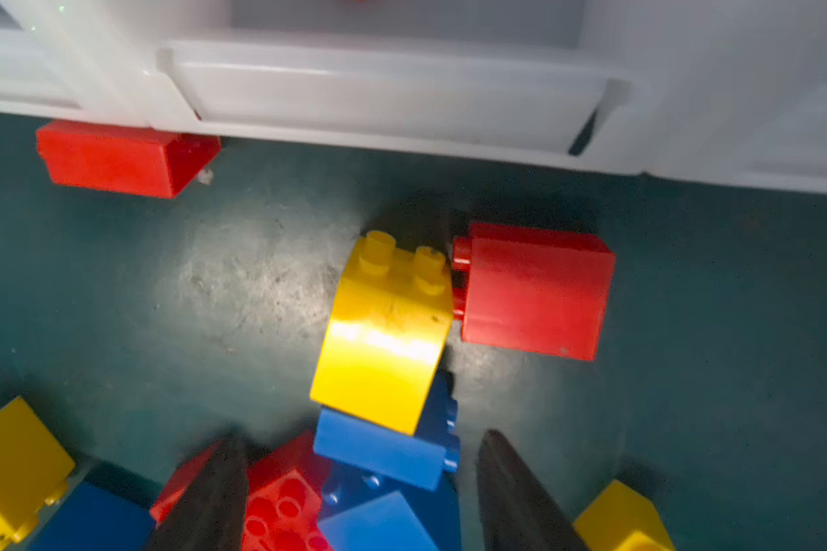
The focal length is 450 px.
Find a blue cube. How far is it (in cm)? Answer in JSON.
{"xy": [386, 524], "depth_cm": 14.0}
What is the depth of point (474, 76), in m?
0.09
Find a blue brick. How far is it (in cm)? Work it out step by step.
Position in the image: (351, 441)
Edges: (337, 461), (453, 426)
Size in the image = √((453 − 337)² + (461 − 426)²) = 121 px
Real size ≈ 3.6 cm
Depth = focal length × real size ÷ size in the image = 450 × 3.6 ÷ 121 = 13.4 cm
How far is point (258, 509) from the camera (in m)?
0.16
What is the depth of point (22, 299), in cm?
17.9
